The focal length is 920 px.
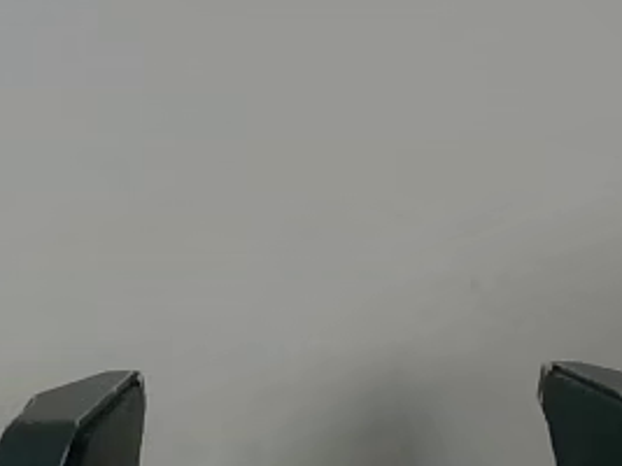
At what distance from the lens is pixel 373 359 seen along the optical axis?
0.161 m

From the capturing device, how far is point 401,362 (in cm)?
15.9

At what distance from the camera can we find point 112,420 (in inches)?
3.27

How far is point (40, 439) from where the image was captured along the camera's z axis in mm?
73

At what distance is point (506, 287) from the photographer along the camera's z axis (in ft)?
0.539
